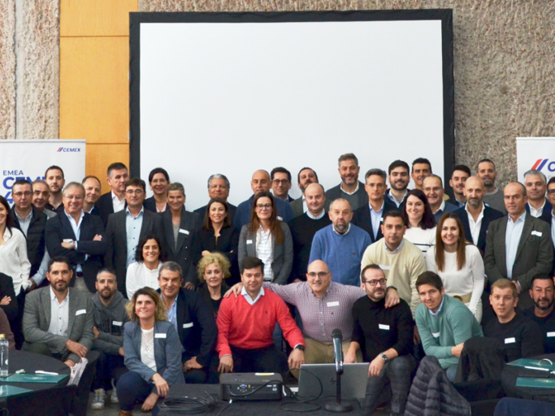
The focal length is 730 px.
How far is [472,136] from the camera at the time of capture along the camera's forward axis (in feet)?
26.0

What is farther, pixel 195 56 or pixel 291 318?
pixel 195 56

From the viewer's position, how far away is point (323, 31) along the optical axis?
7.65 metres

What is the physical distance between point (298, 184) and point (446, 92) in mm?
1909

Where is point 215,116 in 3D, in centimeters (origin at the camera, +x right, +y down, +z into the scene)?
(-65, -96, 759)

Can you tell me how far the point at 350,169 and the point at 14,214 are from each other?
2821 millimetres

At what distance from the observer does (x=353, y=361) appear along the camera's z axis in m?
4.89

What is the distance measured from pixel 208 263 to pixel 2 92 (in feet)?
13.0

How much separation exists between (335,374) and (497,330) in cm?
170

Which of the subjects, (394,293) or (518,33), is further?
(518,33)

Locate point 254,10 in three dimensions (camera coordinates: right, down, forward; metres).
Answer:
(-0.24, -2.11, 7.77)

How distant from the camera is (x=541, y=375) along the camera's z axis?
3.75m

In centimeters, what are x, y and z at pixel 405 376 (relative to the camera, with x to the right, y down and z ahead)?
(82, 109, 473)

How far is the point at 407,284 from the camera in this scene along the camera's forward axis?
5226mm

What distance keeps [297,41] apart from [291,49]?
0.11 meters

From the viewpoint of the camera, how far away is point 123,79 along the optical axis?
7.90m

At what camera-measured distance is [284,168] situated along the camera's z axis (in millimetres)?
6897

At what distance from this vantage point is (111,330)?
17.4 feet

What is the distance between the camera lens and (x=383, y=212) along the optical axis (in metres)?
5.82

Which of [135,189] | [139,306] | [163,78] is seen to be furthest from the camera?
[163,78]

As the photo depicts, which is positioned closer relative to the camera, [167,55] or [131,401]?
[131,401]

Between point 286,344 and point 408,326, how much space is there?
3.32 feet

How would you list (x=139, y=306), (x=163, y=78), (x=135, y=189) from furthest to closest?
1. (x=163, y=78)
2. (x=135, y=189)
3. (x=139, y=306)
